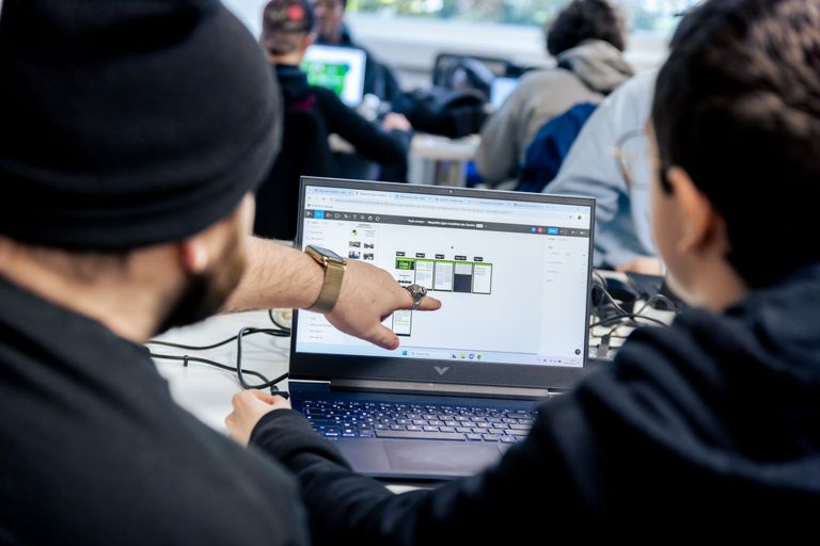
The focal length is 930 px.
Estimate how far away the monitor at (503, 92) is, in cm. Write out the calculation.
Edge pixels: (516, 78), (491, 109)
Actual span ≈ 23.0 cm
Span in the image = √((516 − 491)² + (109 − 78)²) = 40 px
Distance from the camera = focal length × actual span / span in the image = 930 × 23.0 / 40 = 534.8 cm
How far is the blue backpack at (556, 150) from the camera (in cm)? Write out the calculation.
Edge pixels: (576, 104), (523, 191)
Actual span ≈ 33.3 cm
Span in the image = √((576 − 523)² + (191 − 104)²) = 102 px
Distance from the camera = focal length × actual span / span in the image = 930 × 33.3 / 102 = 303.6 cm
